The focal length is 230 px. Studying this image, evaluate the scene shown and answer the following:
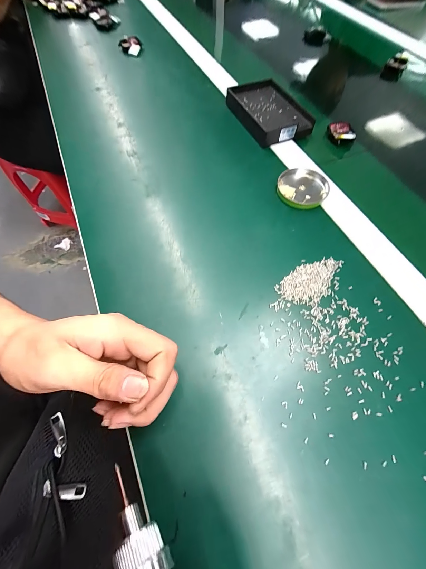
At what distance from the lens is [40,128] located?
0.644m

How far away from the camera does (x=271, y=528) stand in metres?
0.172

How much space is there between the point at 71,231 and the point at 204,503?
1.300 m

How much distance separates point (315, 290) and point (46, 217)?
1.252m

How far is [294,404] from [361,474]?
66mm

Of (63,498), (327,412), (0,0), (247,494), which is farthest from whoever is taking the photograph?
(0,0)

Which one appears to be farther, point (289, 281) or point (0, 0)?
point (0, 0)

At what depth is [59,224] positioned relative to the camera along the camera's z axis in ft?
3.807

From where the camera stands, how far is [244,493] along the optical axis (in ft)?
0.592

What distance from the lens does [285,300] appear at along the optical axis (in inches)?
9.74

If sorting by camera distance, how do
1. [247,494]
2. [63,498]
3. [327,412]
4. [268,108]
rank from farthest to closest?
[268,108], [63,498], [327,412], [247,494]

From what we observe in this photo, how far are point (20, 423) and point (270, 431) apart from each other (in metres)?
0.274

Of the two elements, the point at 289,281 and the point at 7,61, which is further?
the point at 7,61

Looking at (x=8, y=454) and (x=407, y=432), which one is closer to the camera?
(x=407, y=432)

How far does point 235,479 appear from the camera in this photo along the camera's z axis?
0.185m

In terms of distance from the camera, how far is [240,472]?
187 mm

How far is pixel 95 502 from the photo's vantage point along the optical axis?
0.231 meters

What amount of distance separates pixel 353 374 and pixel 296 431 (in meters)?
0.074

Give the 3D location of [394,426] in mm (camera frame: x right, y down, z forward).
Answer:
(152, 119, 196)

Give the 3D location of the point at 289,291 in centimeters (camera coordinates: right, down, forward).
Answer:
(8.2, 0.8, 25.1)

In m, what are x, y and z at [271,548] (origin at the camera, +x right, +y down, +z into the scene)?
(0.042, 0.189, 0.167)

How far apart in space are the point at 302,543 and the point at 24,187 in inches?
56.72

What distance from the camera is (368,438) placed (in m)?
0.193
